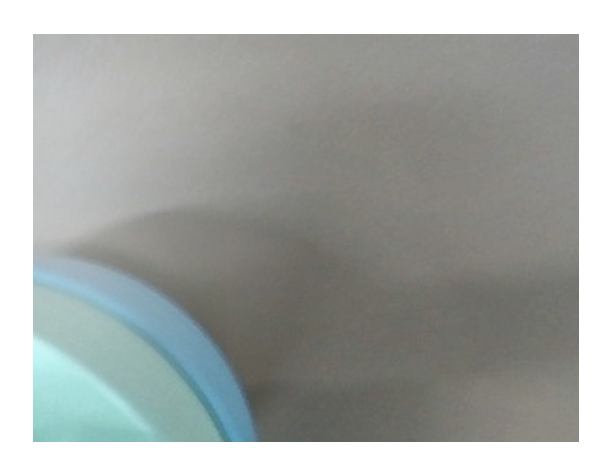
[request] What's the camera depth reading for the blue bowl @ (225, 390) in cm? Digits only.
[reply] 19
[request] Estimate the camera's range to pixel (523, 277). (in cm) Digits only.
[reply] 21
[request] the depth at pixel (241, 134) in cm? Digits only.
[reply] 22
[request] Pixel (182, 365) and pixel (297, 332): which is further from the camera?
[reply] pixel (297, 332)
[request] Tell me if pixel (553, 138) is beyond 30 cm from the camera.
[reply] no
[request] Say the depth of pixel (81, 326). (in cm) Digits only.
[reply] 17
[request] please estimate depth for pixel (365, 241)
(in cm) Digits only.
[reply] 22
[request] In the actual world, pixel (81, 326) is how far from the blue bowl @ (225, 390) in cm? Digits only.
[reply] 4
